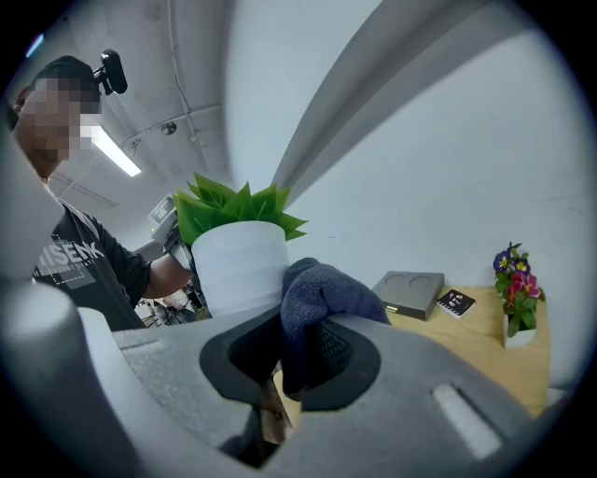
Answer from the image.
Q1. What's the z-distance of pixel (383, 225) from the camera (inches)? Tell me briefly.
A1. About 20.4 in.

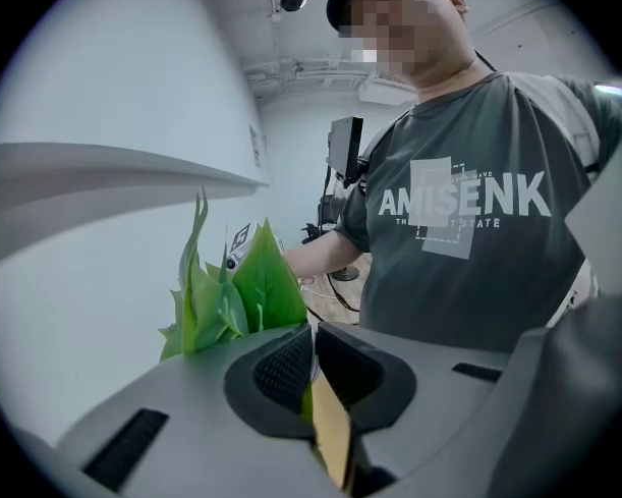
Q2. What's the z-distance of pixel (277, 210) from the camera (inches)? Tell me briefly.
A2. About 108.6 in.

